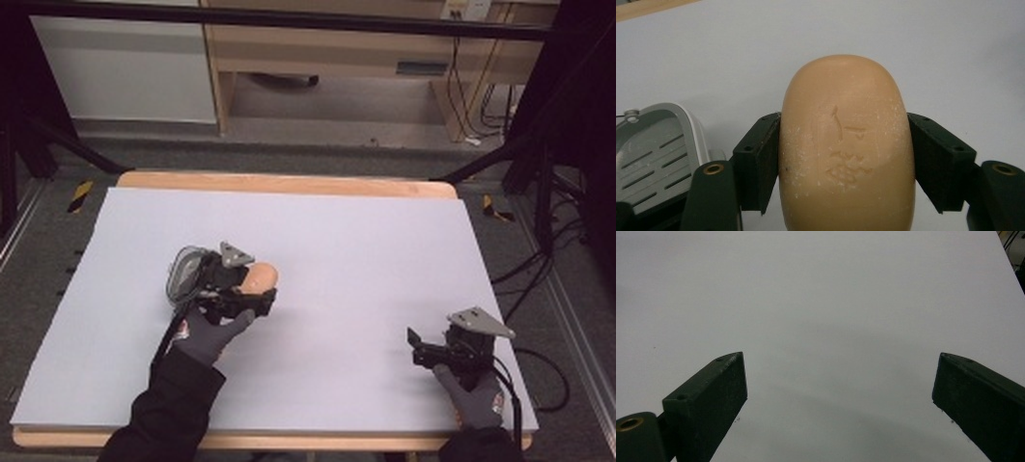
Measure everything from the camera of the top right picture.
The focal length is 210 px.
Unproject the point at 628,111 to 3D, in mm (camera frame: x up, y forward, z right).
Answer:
(3, 154, -143)

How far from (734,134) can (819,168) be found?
15.5 centimetres

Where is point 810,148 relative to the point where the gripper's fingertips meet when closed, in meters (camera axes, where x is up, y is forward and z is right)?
(-0.004, -0.041, -0.013)

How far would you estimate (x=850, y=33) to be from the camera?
277 millimetres

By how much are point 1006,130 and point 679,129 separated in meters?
0.306

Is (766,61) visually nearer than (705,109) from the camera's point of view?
No

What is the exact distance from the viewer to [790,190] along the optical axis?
7.2 centimetres

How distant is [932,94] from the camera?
0.233 m

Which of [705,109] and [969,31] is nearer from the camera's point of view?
[705,109]

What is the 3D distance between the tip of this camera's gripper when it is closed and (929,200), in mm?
124

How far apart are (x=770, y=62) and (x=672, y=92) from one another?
0.110 metres

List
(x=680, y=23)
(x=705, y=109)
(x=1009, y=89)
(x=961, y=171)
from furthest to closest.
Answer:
(x=680, y=23), (x=1009, y=89), (x=705, y=109), (x=961, y=171)

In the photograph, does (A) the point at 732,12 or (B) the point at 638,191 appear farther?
(A) the point at 732,12

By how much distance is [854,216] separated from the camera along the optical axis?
0.219 feet

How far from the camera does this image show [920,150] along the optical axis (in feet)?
0.265

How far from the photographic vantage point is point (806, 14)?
293mm

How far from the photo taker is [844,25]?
11.18 inches

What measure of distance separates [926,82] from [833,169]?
0.710 ft

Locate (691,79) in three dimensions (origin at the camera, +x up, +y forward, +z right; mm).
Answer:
(40, 231, -144)

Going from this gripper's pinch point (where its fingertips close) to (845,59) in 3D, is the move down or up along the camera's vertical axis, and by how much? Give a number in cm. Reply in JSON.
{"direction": "up", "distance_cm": 3.1}

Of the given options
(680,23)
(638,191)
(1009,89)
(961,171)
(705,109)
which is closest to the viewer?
(961,171)

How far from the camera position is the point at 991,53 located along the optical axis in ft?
0.883

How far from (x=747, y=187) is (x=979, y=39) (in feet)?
1.132

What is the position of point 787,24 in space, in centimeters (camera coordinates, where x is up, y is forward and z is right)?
(12.3, 28.0, -4.4)

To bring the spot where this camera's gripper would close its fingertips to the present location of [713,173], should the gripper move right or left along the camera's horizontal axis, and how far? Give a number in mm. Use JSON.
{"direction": "left", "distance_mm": 42}

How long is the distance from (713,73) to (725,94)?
0.034 m

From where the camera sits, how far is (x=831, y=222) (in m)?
0.067
